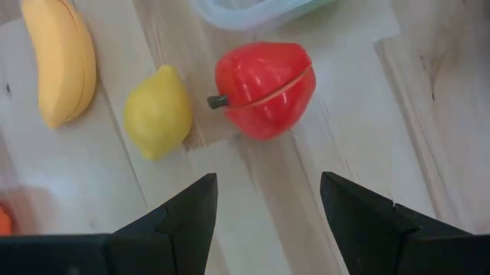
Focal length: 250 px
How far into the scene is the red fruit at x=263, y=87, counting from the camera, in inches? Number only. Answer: 5.3
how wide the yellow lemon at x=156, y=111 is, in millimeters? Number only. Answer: 45
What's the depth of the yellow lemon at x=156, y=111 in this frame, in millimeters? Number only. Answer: 150
